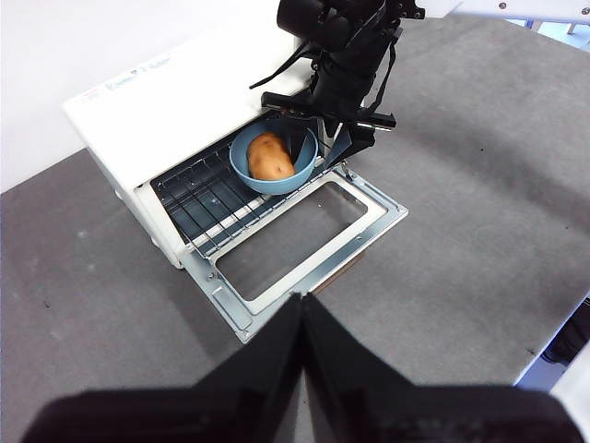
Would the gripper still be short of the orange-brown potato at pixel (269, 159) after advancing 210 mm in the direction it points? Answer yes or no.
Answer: Yes.
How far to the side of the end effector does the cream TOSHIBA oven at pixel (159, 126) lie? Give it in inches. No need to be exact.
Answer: 7 in to the left.
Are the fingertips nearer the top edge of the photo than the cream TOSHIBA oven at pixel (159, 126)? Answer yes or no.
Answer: No.
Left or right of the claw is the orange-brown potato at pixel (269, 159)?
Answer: Left.
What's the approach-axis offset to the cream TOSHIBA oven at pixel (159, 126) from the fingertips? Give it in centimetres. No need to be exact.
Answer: 40 cm.
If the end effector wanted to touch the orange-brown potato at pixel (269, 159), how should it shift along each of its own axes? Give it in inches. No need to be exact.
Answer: 2 in to the left, 2 in down and 17 in forward.
